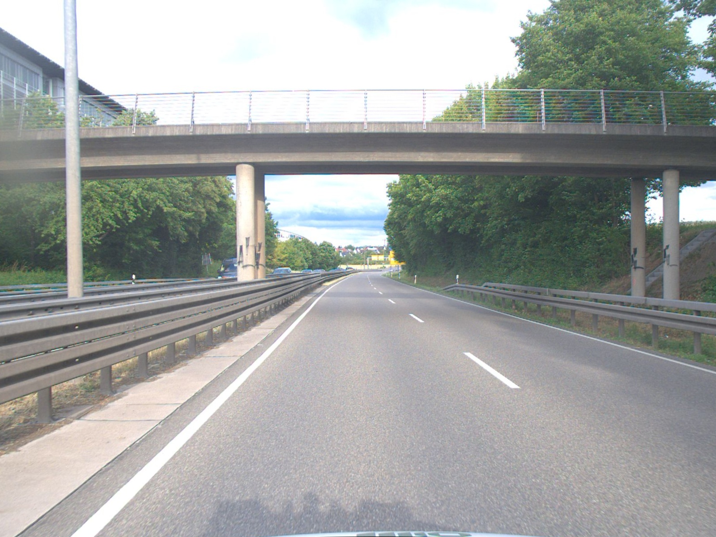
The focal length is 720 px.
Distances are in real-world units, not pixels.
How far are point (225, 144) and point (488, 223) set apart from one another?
29910 millimetres

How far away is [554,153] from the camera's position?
22.9m

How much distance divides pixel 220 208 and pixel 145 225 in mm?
16359

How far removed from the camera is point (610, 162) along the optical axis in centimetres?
2298

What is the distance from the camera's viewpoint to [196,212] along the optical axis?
63795 mm

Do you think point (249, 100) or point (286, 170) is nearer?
point (249, 100)

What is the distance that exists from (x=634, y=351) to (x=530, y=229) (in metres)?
31.4

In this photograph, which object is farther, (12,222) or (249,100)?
(12,222)

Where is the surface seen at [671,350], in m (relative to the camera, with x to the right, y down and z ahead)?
(6.68, 1.66, 15.27)

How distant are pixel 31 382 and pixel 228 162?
18069mm

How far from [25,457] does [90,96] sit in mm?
19288

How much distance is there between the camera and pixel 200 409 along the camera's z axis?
790cm

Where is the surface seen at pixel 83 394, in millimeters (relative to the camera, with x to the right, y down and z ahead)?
(-3267, 1423, 8690)

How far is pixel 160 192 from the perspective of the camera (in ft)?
155

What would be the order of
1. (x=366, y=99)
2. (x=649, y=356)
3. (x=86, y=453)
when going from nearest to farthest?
(x=86, y=453) < (x=649, y=356) < (x=366, y=99)

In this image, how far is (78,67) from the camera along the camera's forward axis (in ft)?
31.6

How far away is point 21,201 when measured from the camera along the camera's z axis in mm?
44666

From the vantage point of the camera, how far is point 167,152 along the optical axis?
77.7 feet

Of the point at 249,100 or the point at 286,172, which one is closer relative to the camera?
the point at 249,100

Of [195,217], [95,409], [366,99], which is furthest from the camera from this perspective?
[195,217]

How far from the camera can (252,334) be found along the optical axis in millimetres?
16560

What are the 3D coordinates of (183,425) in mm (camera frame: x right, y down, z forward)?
(-1690, 1451, 7064)

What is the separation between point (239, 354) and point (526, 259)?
108 feet
